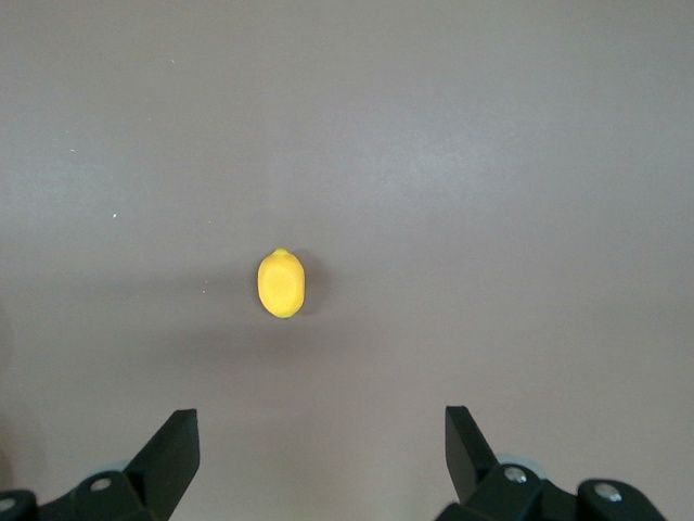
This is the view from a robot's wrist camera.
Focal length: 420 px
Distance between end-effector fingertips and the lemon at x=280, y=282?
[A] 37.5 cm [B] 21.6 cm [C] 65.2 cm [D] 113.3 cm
A
